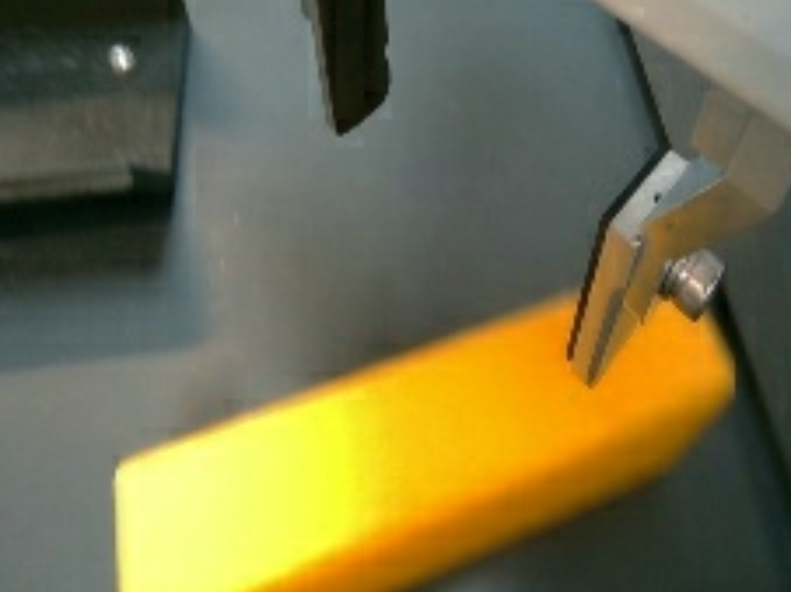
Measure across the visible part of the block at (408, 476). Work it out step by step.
True span ≈ 14.9 cm
Opposite edges: (121, 585), (727, 357)
Apparent span = √((727 - 121)² + (585 - 357)²) = 647 px
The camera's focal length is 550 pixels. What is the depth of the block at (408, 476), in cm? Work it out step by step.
Distance from the camera = focal length · true span / apparent span = 550 · 14.9 / 647 = 12.7 cm
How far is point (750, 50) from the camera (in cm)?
6.4
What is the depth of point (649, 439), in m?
0.143
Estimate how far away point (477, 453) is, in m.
0.129
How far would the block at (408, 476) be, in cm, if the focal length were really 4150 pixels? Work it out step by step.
Distance from the camera = focal length · true span / apparent span = 4150 · 14.9 / 647 = 95.6 cm
